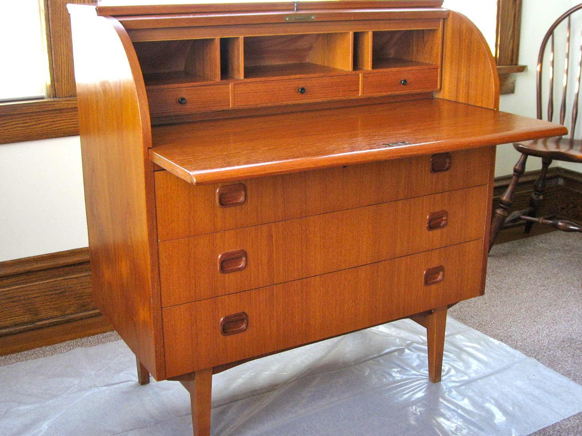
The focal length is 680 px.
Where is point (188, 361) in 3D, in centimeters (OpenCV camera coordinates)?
(-25, 35, 167)

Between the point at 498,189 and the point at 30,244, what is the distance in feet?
7.09

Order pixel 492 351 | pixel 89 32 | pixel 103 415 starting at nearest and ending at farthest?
1. pixel 89 32
2. pixel 103 415
3. pixel 492 351

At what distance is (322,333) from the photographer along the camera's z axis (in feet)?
6.06

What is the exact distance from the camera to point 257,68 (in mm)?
1995

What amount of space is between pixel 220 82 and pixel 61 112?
0.78 metres

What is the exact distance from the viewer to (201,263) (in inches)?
63.4

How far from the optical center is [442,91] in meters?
2.13

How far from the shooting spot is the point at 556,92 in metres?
3.36

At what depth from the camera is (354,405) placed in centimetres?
204

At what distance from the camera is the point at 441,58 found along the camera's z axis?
2096 millimetres

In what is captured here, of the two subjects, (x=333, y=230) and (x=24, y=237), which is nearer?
(x=333, y=230)

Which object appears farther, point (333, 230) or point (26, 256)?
point (26, 256)

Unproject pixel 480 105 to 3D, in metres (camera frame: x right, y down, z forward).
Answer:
(0.56, -0.33, 1.99)

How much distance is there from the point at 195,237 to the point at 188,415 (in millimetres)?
675

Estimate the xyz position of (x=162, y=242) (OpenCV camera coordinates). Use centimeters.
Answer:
(-29, 6, 155)

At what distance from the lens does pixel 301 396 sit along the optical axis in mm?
2083

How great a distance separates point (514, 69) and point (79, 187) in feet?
6.72

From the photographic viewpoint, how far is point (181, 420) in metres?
1.97

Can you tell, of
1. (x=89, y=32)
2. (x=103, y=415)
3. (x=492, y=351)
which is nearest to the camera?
(x=89, y=32)

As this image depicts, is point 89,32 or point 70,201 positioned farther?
point 70,201

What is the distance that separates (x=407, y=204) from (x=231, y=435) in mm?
806

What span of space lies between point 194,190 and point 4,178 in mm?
1015
